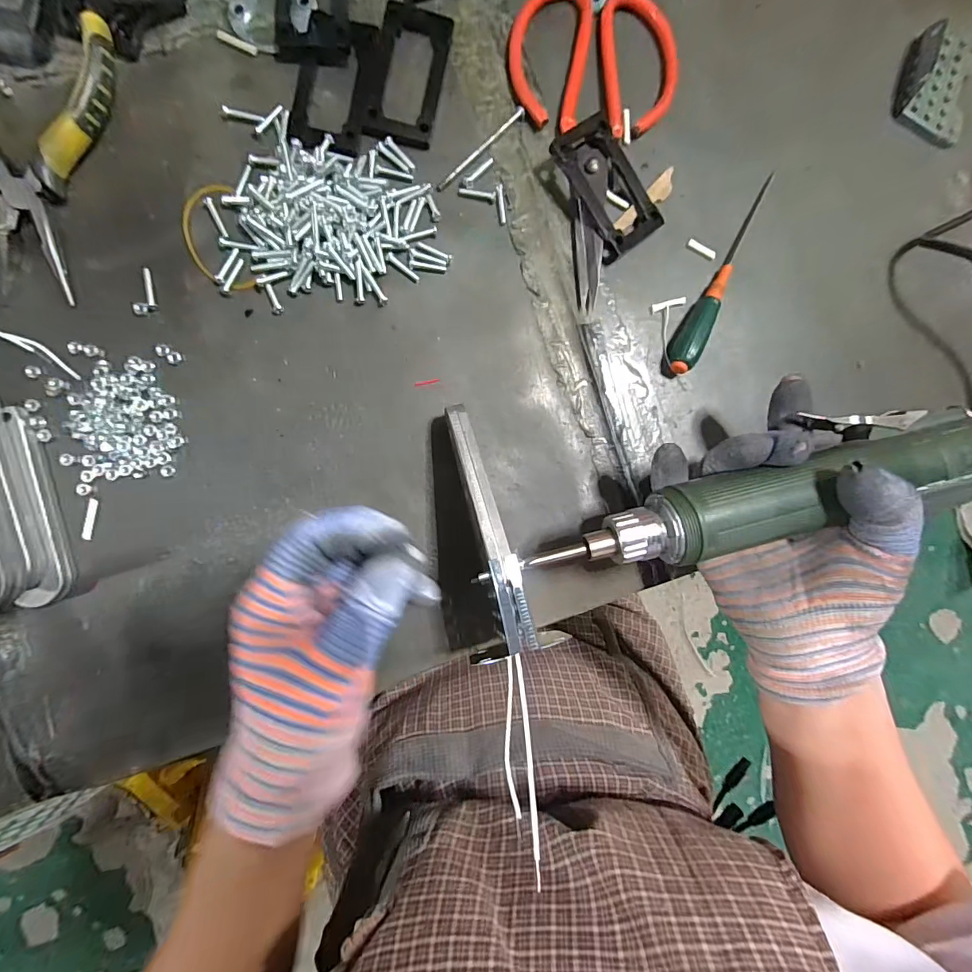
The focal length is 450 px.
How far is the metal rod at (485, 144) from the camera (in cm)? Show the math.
Edge pixels: (437, 192), (523, 109)
Actual size ≈ 7.3 cm
Size in the image = √((523 - 437)² + (192 - 109)²) = 120 px
Depth = focal length · actual size / size in the image = 450 · 7.3 / 120 = 27.4 cm
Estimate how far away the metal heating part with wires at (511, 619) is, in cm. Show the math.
Edge pixels: (456, 405), (539, 891)
Actual size ≈ 23.7 cm
Size in the image = √((539 - 456)² + (891 - 405)²) = 493 px
Depth = focal length · actual size / size in the image = 450 · 23.7 / 493 = 21.6 cm
